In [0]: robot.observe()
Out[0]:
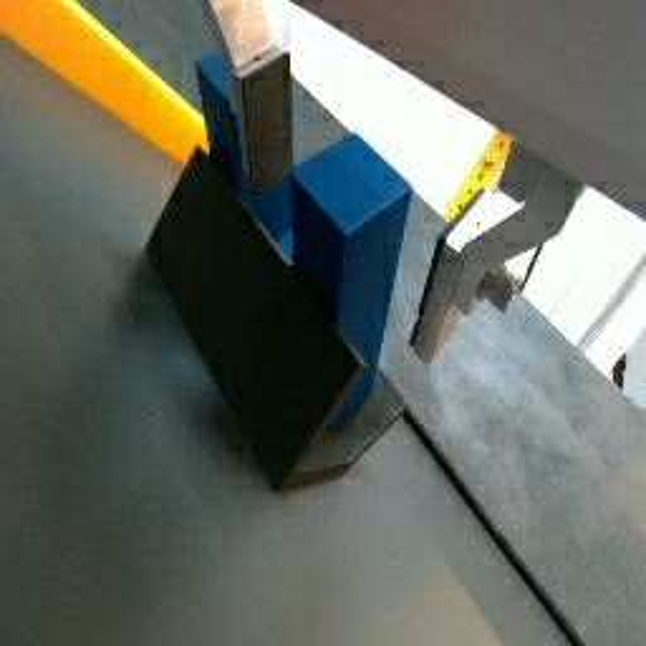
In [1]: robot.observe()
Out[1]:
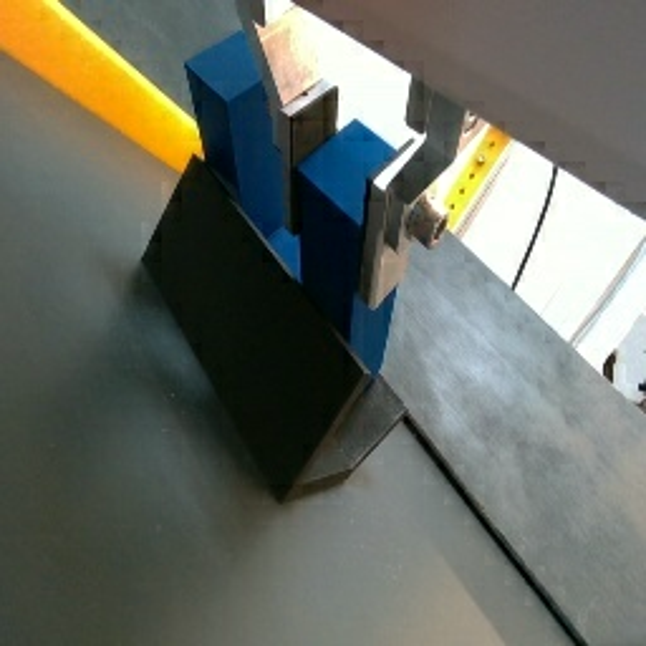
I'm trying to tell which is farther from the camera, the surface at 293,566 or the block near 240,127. block near 240,127
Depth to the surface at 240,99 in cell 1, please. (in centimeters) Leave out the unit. 15.6
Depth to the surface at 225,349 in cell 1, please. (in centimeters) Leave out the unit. 16.5
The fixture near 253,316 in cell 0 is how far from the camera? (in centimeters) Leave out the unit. 16.0
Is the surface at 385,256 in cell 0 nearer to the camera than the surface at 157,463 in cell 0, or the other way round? surface at 157,463 in cell 0
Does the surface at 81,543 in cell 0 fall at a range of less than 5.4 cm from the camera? no
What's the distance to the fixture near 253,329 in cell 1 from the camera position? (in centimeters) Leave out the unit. 15.9
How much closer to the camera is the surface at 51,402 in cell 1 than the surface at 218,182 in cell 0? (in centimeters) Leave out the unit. 7.6
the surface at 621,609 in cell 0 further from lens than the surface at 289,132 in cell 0 yes
